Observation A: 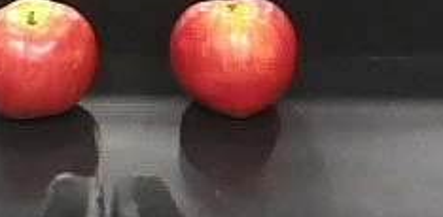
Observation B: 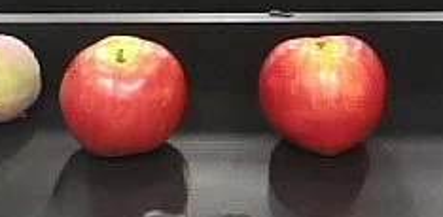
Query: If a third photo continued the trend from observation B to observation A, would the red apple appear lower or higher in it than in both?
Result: Higher
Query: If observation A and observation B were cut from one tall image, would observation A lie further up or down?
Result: Down
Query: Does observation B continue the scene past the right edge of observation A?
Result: No
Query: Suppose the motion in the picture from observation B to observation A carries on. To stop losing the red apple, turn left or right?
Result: Left
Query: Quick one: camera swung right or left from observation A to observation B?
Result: Left
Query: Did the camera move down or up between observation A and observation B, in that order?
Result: Up
